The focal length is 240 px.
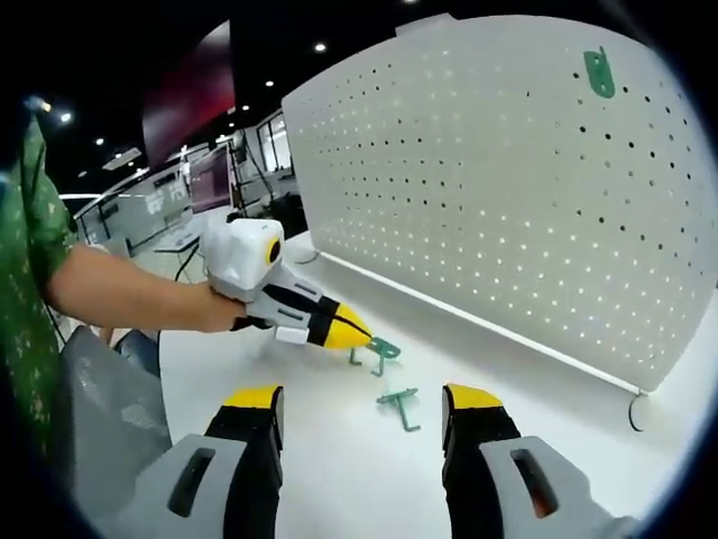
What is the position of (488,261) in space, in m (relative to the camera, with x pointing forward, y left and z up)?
(0.245, -0.144, 0.019)

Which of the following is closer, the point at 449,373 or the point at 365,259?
the point at 449,373

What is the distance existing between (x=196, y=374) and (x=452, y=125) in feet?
1.538

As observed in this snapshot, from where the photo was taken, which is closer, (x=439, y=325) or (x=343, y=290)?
(x=439, y=325)

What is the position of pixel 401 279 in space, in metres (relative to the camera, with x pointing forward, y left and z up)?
(0.377, -0.062, -0.002)

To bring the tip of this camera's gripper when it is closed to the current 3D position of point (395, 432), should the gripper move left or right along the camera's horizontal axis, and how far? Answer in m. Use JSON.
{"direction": "right", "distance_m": 0.020}

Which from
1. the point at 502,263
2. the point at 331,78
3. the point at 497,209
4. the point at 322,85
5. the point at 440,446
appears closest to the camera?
the point at 440,446

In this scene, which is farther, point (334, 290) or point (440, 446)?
point (334, 290)

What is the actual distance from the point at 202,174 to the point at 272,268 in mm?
805

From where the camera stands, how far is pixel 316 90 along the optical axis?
0.294 metres

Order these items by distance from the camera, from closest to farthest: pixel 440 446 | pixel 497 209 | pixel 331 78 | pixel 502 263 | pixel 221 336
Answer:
pixel 440 446 < pixel 497 209 < pixel 502 263 < pixel 331 78 < pixel 221 336

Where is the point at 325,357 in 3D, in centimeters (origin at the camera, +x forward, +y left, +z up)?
(28.9, 4.7, -10.2)

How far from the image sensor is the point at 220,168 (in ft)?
2.103

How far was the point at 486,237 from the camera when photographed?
0.767ft

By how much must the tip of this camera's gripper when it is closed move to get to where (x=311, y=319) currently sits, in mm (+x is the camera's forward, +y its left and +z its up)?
(98, 61, 15)

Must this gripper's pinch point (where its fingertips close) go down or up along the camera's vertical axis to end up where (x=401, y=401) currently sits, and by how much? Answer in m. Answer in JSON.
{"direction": "down", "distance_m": 0.070}

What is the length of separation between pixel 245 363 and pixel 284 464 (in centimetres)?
16.4

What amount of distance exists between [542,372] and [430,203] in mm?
247

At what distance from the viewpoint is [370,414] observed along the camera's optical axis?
0.214 metres

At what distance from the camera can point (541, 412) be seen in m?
0.164

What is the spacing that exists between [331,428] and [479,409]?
184 millimetres

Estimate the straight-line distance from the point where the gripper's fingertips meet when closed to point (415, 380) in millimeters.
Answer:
136

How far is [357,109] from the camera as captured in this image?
0.267 metres

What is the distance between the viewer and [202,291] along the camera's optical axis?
0.698 feet

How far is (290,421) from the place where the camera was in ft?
0.701

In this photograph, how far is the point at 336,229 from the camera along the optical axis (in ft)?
1.473

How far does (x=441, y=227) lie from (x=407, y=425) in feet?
0.737
